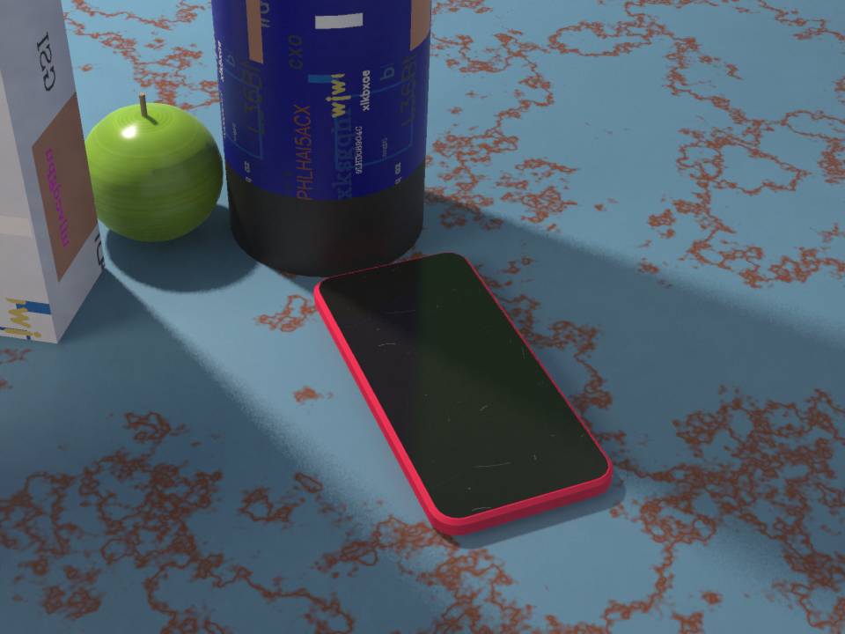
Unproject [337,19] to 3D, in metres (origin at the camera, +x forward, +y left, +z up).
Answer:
(0.454, 0.031, 0.109)

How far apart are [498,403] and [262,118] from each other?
0.15 meters

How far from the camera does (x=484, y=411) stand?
0.46 meters

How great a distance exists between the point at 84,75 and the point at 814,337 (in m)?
0.40

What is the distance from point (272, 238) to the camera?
522mm

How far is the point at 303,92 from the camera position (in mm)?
473

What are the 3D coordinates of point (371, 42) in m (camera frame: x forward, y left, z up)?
(0.465, 0.019, 0.103)

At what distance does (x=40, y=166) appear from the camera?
453 mm

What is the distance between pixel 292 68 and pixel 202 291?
4.24 inches

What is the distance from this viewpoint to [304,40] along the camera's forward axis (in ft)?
1.50

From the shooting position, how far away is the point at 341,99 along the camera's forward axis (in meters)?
0.47

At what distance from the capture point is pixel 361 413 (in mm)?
466

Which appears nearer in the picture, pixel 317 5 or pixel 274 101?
pixel 317 5

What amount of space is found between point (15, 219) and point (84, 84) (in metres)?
0.22

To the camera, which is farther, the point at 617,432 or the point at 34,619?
the point at 617,432

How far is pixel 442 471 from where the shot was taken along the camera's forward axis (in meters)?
0.43

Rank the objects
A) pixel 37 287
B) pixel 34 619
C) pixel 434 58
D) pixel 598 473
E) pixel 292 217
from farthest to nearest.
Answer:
pixel 434 58, pixel 292 217, pixel 37 287, pixel 598 473, pixel 34 619
